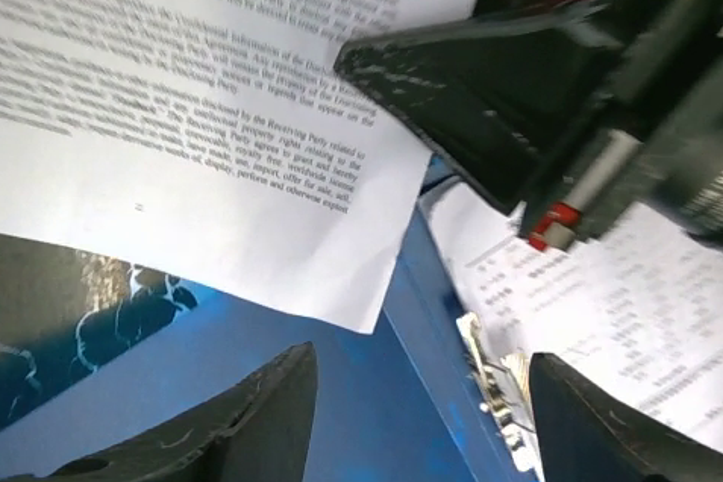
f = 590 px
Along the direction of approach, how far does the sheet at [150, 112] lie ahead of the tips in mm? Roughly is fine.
Estimated 115 mm.
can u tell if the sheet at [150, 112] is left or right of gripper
For the sheet at [150, 112], it's left.
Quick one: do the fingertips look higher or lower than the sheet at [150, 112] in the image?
In the image, the fingertips appear lower than the sheet at [150, 112].
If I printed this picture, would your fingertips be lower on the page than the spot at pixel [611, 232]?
Yes.
